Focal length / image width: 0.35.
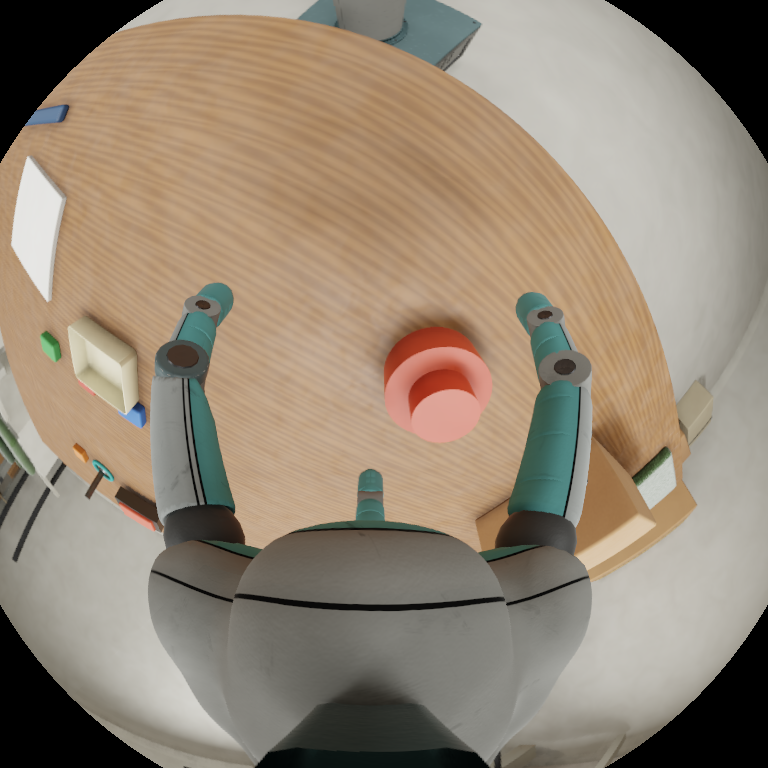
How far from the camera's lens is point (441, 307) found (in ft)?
0.911

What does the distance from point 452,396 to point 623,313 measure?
0.312 metres

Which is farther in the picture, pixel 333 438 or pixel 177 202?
pixel 333 438

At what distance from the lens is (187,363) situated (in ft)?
0.248

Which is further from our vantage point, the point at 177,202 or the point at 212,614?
the point at 177,202

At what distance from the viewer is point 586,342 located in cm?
30.0

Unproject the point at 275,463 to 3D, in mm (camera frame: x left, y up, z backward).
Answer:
(189, -139, -425)

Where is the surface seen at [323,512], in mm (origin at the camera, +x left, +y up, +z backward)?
(132, -279, -525)

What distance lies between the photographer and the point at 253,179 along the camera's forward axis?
189mm

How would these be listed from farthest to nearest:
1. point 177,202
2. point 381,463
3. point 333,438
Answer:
point 381,463, point 333,438, point 177,202

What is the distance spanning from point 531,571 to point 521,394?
1.161ft

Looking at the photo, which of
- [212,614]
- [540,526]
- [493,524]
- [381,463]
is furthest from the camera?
[493,524]

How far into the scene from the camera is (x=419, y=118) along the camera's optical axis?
0.161m

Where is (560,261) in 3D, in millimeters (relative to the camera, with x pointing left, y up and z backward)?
(-205, 142, -240)

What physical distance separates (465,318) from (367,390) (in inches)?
5.89

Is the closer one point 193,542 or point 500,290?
point 193,542

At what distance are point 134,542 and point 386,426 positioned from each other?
4902 mm

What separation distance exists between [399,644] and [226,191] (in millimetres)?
328

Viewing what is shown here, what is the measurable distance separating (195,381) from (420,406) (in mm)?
198

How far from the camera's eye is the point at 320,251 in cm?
24.0

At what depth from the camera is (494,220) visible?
22.1 centimetres

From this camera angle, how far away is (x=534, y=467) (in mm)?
64

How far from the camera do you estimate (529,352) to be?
310mm
